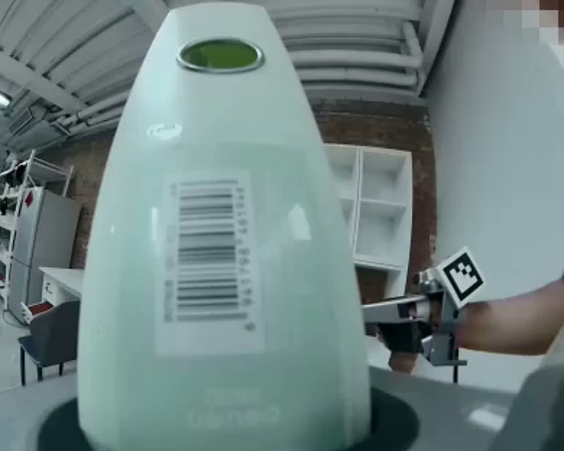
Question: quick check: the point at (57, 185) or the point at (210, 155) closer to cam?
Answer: point at (210, 155)

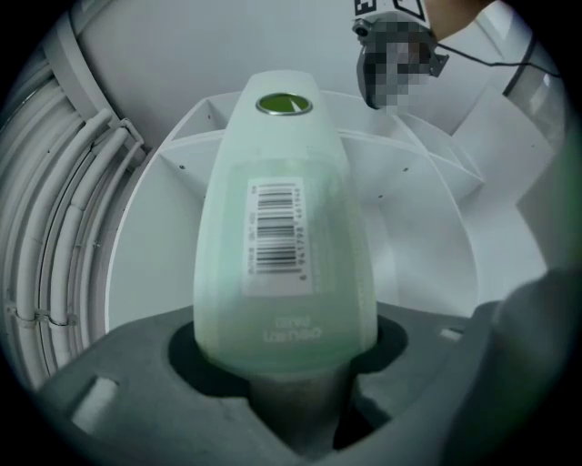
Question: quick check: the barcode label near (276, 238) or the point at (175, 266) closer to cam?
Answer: barcode label near (276, 238)

